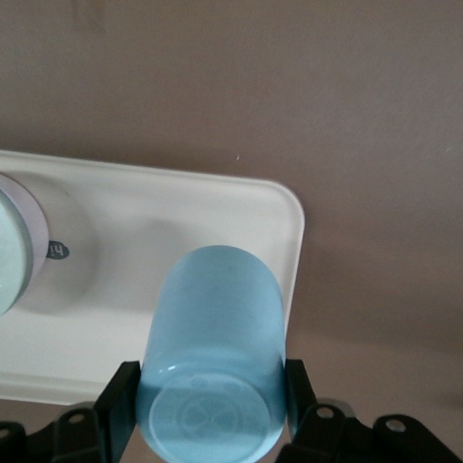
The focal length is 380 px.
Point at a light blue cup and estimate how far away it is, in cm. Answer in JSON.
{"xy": [210, 395], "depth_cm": 13.0}
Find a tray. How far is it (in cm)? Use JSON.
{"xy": [122, 221], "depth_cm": 30.0}
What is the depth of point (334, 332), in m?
0.329
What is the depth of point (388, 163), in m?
0.291
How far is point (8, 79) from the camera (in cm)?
27.2
